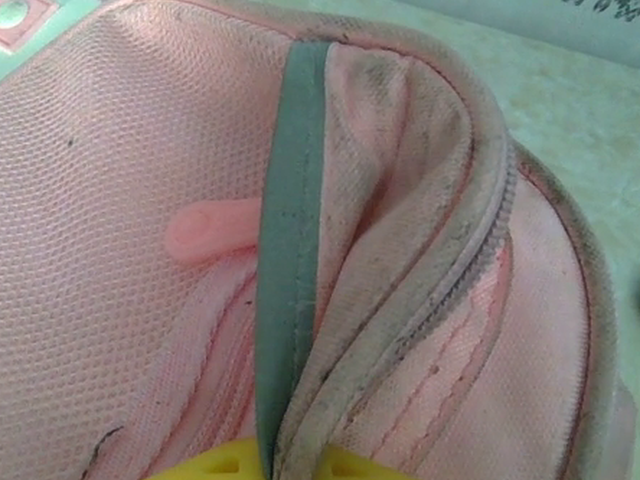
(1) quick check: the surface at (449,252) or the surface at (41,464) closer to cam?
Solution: The surface at (449,252).
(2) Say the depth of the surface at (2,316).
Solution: Approximately 0.137 m.
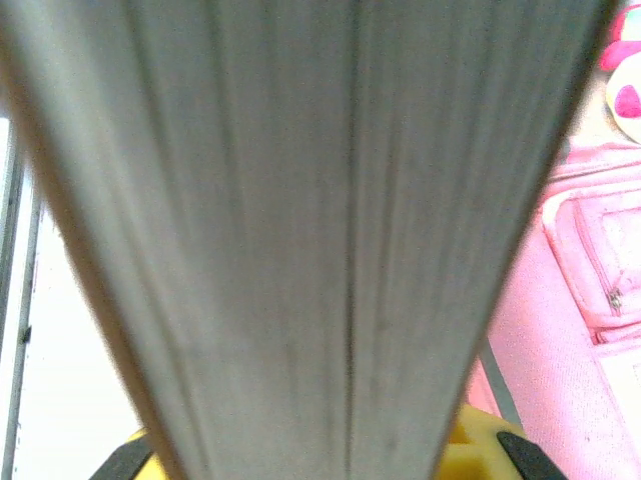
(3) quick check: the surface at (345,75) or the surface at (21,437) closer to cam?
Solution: The surface at (345,75).
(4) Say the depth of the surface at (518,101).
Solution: Approximately 0.044 m.
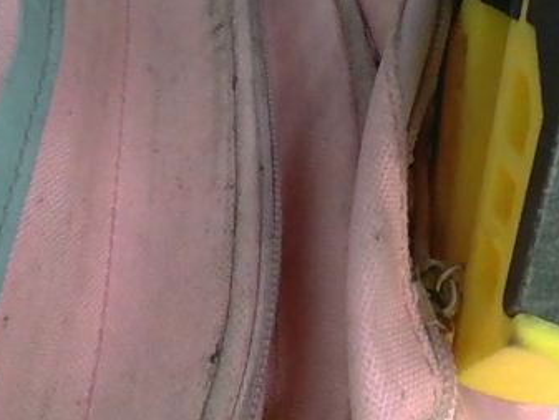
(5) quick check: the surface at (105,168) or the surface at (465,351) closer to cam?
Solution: The surface at (465,351).
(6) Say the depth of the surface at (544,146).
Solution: Approximately 0.072 m.
